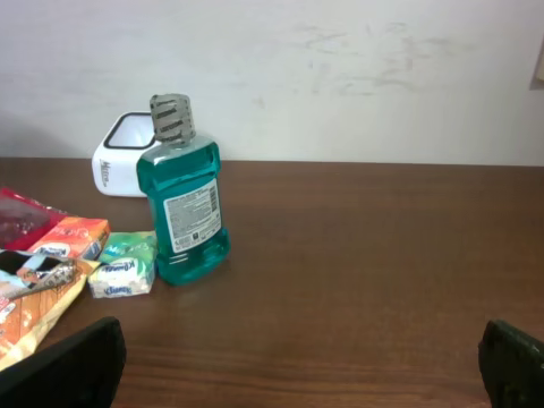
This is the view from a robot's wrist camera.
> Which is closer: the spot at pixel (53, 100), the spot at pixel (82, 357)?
The spot at pixel (82, 357).
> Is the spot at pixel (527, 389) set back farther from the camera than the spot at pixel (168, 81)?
No.
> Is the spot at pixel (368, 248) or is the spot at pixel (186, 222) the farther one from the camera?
The spot at pixel (368, 248).
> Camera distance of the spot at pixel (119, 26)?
21.9 in.
